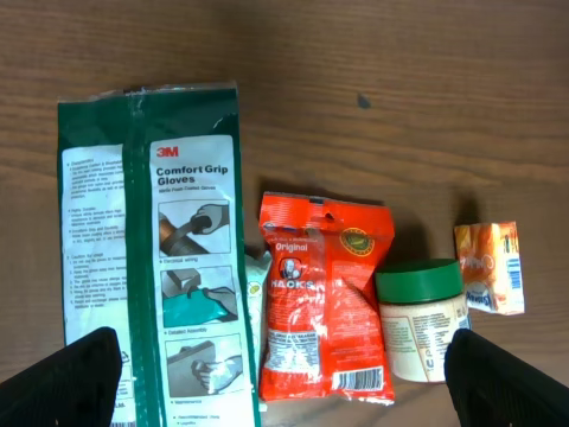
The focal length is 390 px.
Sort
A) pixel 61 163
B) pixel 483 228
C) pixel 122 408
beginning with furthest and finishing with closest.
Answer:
pixel 483 228
pixel 61 163
pixel 122 408

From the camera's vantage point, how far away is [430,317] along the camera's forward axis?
0.911ft

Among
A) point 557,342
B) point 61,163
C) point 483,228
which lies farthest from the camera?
point 557,342

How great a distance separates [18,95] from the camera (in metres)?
0.289

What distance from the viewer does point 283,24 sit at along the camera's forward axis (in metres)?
0.343

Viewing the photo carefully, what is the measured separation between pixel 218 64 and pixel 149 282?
188mm

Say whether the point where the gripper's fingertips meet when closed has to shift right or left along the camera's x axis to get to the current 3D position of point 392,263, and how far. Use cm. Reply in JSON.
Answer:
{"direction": "right", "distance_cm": 9.6}

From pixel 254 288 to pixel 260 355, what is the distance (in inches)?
1.99

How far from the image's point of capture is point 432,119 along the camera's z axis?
1.203ft

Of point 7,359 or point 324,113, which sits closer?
point 7,359

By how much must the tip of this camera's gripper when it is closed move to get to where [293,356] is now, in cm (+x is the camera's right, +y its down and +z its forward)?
(0.9, 7.3, 19.4)

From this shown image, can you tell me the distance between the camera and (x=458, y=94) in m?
0.376

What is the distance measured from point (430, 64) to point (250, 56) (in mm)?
175

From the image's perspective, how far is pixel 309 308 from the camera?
289mm

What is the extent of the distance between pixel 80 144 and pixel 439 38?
13.38 inches

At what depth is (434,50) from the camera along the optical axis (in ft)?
1.228

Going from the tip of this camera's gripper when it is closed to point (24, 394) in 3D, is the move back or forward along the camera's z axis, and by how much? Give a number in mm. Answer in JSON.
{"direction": "back", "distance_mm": 31}

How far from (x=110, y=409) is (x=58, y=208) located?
0.232 metres

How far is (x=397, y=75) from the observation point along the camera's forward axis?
36.3 centimetres

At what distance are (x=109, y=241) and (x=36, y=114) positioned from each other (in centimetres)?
11.8

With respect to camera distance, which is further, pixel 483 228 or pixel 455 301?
pixel 483 228

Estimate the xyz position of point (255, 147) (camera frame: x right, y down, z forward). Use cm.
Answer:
(-2.5, -5.6, 32.6)

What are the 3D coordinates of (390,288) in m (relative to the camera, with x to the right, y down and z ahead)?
(0.081, 0.057, 0.294)

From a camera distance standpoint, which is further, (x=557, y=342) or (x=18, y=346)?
(x=557, y=342)

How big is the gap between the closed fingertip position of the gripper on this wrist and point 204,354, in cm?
18.3

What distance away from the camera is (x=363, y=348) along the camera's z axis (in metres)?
0.298

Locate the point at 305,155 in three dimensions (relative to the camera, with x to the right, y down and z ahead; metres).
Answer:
(0.018, -0.050, 0.335)
